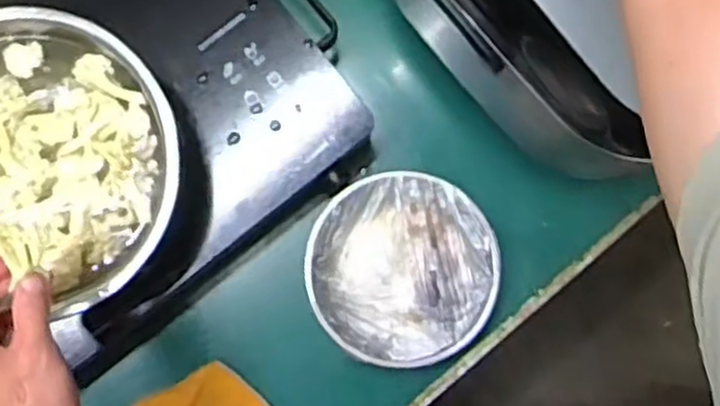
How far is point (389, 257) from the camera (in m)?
0.646
